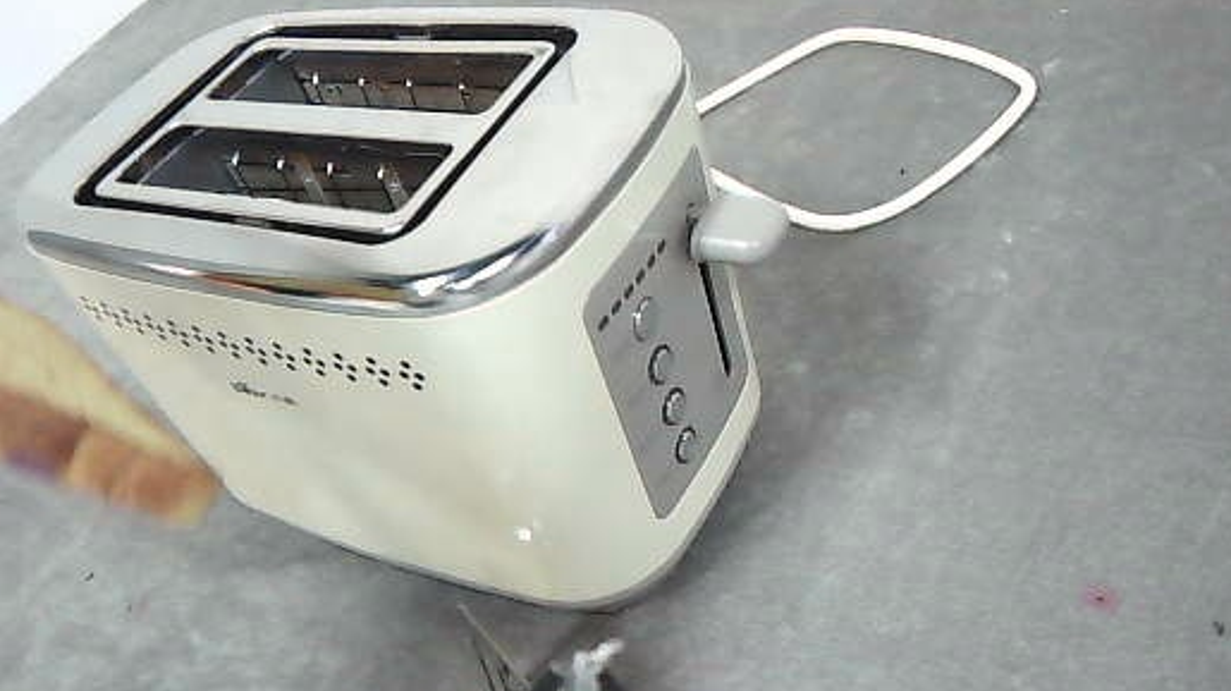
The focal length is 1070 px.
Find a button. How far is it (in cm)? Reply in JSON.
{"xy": [658, 367], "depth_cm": 36.6}
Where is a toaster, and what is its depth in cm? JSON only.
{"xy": [409, 254], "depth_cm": 31.1}
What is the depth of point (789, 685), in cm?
39.3
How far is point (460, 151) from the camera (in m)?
0.338
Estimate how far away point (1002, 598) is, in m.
0.391
